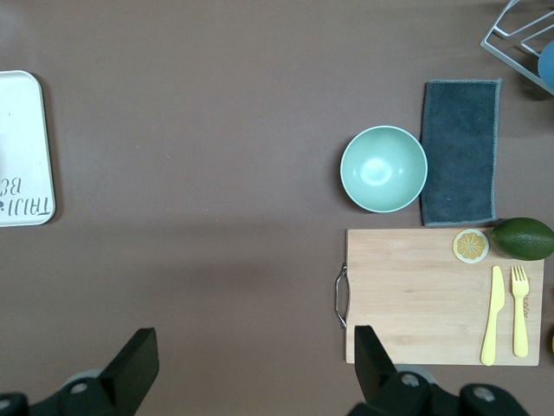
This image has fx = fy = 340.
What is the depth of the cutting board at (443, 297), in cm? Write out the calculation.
Physical size ≈ 23.3 cm
Endpoints: (443, 363), (445, 229)
Size in the image = √((445 - 443)² + (363 - 229)²) = 134 px
Depth = focal length · physical size / size in the image = 340 · 23.3 / 134 = 59.1 cm
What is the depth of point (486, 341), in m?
0.569
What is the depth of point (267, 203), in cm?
57.8
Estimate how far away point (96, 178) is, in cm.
58.7
